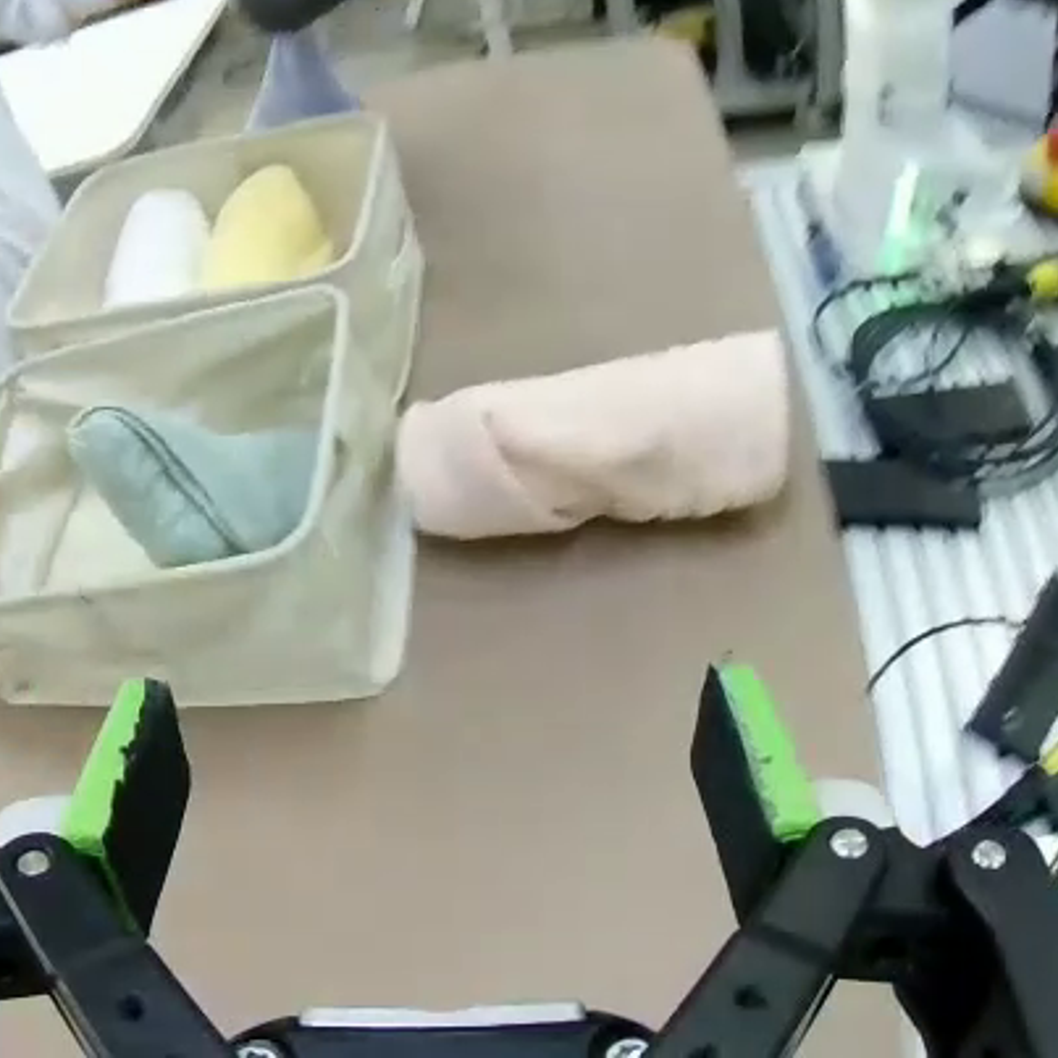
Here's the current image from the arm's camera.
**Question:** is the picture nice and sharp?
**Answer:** no, it's a bit soft and blurry

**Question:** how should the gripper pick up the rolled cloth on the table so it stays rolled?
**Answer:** grip gently around its middle

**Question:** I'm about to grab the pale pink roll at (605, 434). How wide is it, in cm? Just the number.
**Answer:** 9.1

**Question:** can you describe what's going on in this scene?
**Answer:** a gripper with green-edged fingers is open over a brown tabletop with a pale pink rolled cloth lying on it. to the left are two cream fabric bins holding soft items in white, yellow and grey-green. on the right there's a white ridged surface cluttered with black cables and other bits.

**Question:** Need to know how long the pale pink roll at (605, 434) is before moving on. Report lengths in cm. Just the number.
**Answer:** 23.8

